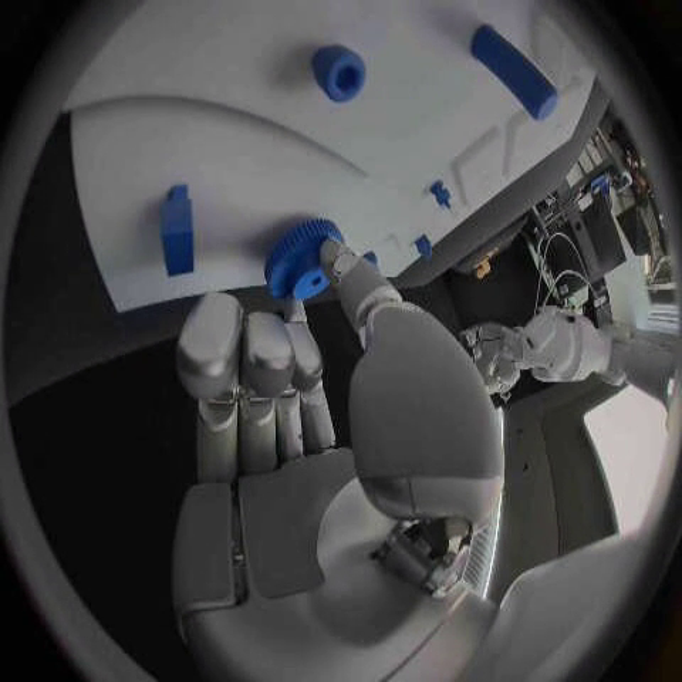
Input: Which lies at a shorter distance from the camera: the spot at 345,144 or the spot at 279,256?
Output: the spot at 345,144
Input: is the spot at 401,186 closer than 20 cm to the camera
Output: yes
Input: Is the spot at 489,213 nearer than 20 cm to the camera or not?
Output: no
Input: Give me the range from the camera to the spot at 426,293.
Output: roughly 178.6 cm
Input: Who is nearer to the camera, the spot at 441,286 or the spot at 179,299?
Output: the spot at 179,299
